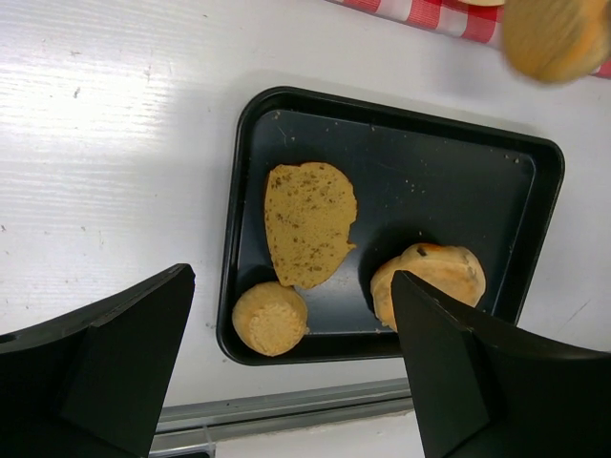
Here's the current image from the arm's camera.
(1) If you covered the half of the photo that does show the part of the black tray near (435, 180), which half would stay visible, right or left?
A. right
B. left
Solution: B
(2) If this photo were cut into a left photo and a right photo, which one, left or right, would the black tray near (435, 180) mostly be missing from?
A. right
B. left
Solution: B
